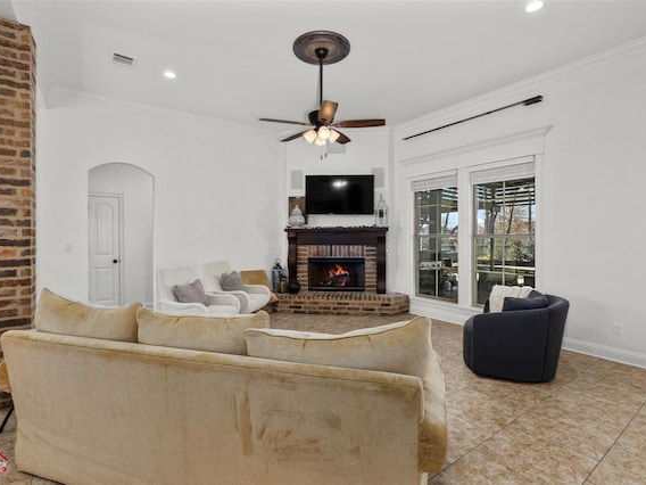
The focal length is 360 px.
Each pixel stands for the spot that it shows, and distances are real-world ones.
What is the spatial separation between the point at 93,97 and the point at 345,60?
3.35 meters

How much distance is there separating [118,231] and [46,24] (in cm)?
366

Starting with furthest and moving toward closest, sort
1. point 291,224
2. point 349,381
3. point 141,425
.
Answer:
point 291,224 → point 141,425 → point 349,381

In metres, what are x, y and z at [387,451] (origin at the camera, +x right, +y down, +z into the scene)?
(0.24, 0.80, 1.38)

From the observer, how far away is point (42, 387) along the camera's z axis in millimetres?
1799

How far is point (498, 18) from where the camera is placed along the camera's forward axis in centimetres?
312

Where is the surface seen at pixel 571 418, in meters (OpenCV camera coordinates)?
(1.73, 1.23, 2.57)

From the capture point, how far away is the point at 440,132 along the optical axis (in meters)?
5.39

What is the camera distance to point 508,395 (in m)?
2.95

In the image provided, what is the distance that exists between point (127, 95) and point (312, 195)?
3.01m

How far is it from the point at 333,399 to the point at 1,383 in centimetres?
215

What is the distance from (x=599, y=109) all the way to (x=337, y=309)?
4.10 m

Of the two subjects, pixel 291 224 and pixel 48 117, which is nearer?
pixel 48 117

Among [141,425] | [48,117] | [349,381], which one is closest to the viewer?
[349,381]

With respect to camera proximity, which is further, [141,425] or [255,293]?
[255,293]

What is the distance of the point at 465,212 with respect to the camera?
17.1 feet

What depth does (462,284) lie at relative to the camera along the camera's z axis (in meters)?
5.23

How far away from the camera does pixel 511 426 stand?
2.45 metres

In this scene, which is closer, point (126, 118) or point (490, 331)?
point (490, 331)

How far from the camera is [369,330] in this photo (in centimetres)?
158

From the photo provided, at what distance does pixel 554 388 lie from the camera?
121 inches

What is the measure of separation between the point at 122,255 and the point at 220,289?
229 centimetres

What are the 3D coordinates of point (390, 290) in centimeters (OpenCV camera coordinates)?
(113, 81, 605)
